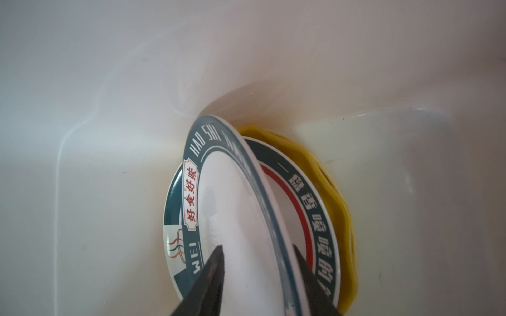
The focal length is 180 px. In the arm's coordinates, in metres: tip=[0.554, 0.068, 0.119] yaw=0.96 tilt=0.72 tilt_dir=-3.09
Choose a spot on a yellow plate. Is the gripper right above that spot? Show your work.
Yellow plate: at (350, 286)
Going straight down, the gripper lands at: (283, 230)
Gap right in the image ≈ 0.044 m
Gap up in the image ≈ -0.031 m
Image right, in the arm's axes = (cos(yaw), sin(yaw)) = (cos(0.96), sin(0.96)) = (0.574, 0.819)
Image up, in the arm's axes = (-sin(yaw), cos(yaw)) = (-0.819, 0.574)
Move = gap right × image right + gap up × image up = 0.044 × (0.574, 0.819) + (-0.031) × (-0.819, 0.574) = (0.051, 0.018) m
Target = tip + move = (0.554, 0.068) + (0.051, 0.018) = (0.605, 0.086) m
Length of the move = √(0.051² + 0.018²) = 0.054 m
Lined up (within 0.02 m)? 0.054 ≥ 0.02, so no
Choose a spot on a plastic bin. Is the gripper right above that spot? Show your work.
Plastic bin: at (87, 120)
Going straight down, the gripper lands at: (283, 230)
Gap right in the image ≈ -0.113 m
Gap up in the image ≈ 0.074 m
Image right, in the arm's axes = (cos(yaw), sin(yaw)) = (cos(0.96), sin(0.96)) = (0.574, 0.819)
Image up, in the arm's axes = (-sin(yaw), cos(yaw)) = (-0.819, 0.574)
Move = gap right × image right + gap up × image up = -0.113 × (0.574, 0.819) + 0.074 × (-0.819, 0.574) = (-0.125, -0.050) m
Target = tip + move = (0.554, 0.068) + (-0.125, -0.050) = (0.429, 0.018) m
Length of the move = √((-0.125)² + (-0.050)²) = 0.135 m
Lined up (within 0.02 m)? 0.135 ≥ 0.02, so no
